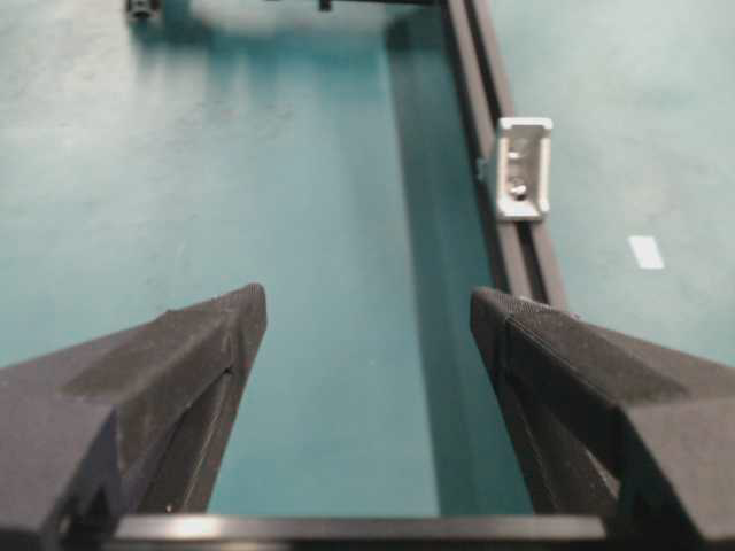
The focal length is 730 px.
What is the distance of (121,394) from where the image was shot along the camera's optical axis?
4.08 inches

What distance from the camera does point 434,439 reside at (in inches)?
10.04

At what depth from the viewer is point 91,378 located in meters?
0.104

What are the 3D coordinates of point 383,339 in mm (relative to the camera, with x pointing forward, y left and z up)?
(279, -11, -26)

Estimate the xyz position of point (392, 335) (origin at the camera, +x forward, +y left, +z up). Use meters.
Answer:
(0.280, -0.014, -0.025)

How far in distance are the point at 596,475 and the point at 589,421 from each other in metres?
0.026

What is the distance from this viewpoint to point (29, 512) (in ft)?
0.291

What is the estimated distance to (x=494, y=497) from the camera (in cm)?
24.4

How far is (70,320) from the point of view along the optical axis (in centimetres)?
27.2

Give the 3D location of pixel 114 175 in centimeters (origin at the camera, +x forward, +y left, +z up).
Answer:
(32.0, 10.6, 4.2)

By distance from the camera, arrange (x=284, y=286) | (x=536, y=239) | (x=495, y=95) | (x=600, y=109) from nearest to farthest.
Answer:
(x=536, y=239) → (x=284, y=286) → (x=495, y=95) → (x=600, y=109)

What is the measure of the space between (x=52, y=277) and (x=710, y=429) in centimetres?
25.4

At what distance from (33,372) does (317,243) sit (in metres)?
0.201

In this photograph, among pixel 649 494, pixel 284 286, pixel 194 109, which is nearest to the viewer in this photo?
pixel 649 494

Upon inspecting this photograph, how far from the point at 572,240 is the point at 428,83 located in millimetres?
116

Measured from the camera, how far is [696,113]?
38.3 cm

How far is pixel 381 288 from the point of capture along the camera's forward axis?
29.4cm

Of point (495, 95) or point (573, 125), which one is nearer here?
point (495, 95)

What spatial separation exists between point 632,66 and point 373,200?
0.185 metres

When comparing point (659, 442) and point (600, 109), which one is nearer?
point (659, 442)

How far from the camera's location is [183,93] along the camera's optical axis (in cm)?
35.7

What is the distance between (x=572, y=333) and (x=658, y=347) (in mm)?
15
